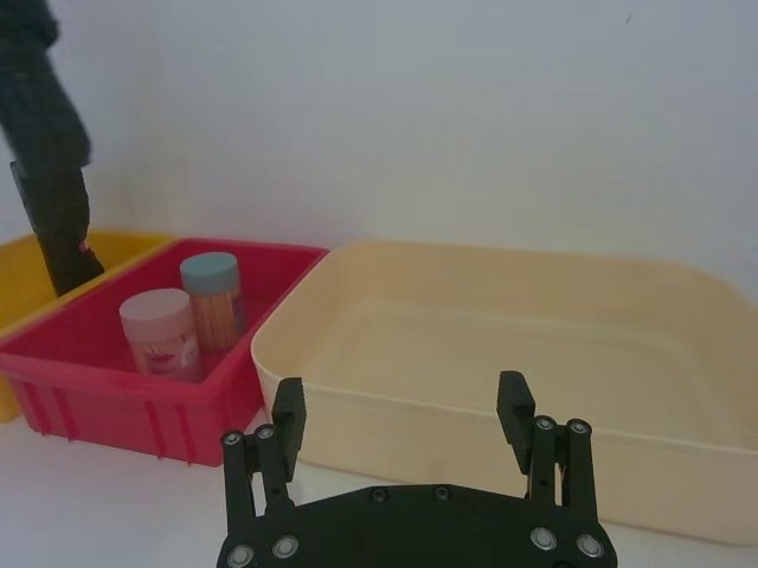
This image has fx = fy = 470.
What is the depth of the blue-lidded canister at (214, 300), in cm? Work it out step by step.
Real size: about 8.9 cm
Endpoints: (207, 254), (222, 348)
Size in pixels = sqrt((222 - 207)^2 + (348 - 254)^2) = 95 px
Distance = focal length * real size / size in pixels = 470 * 8.9 / 95 = 44.0 cm
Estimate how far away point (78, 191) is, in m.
0.445
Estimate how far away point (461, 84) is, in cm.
41.7
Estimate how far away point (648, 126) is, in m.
0.400
